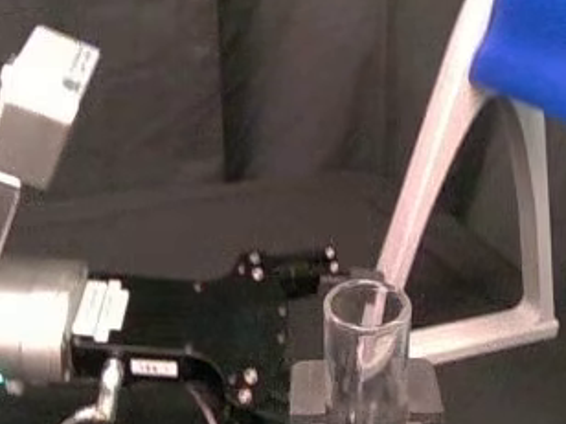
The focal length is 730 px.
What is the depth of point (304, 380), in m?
0.149
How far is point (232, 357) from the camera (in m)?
0.327
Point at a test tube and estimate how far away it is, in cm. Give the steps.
Location: (368, 312)
Edges: (328, 404), (407, 404)
Apparent span = 407 − 328 = 79 px
Physical span ≈ 1.5 cm
Depth = focal length × physical span ÷ apparent span = 730 × 1.5 ÷ 79 = 13.9 cm
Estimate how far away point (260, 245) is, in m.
0.686
